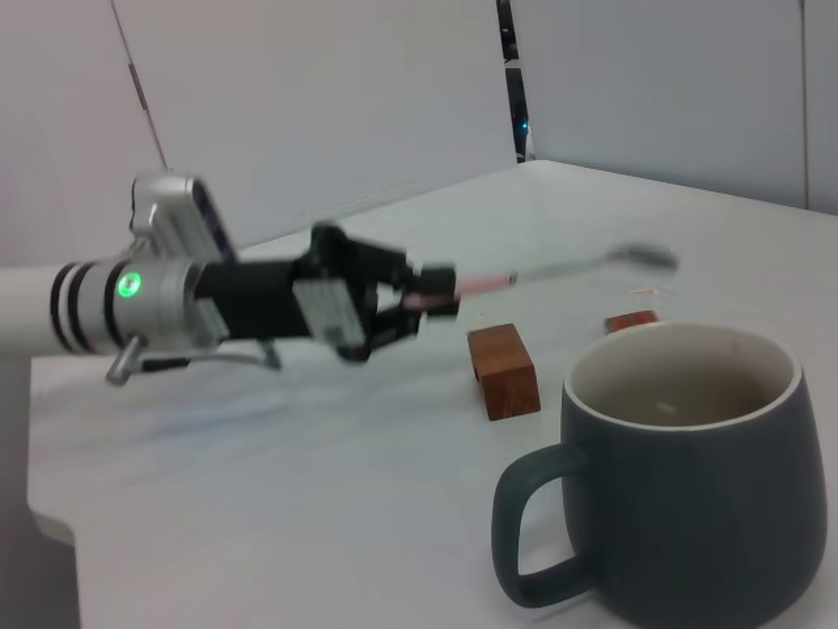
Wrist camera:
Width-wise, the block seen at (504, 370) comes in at 3.0 centimetres.
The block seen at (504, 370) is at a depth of 42.3 centimetres.
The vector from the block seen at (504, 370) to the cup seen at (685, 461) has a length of 18.0 centimetres.
